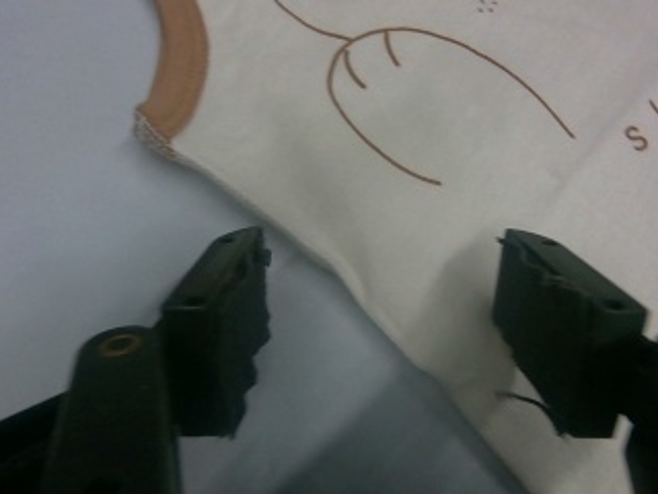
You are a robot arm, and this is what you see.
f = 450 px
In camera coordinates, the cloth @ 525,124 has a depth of 13cm.
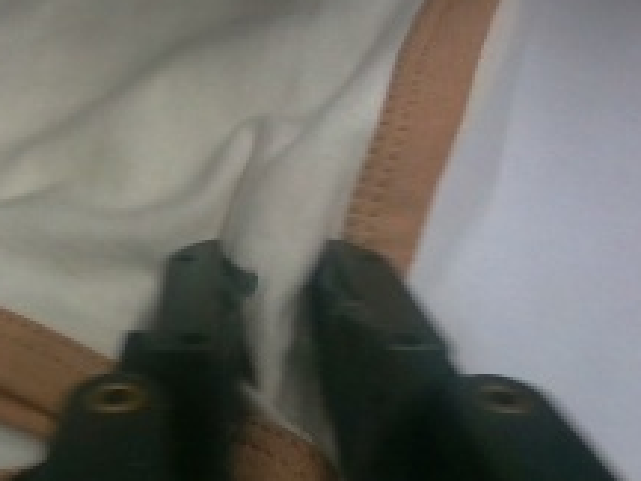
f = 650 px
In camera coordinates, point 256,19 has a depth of 13cm.
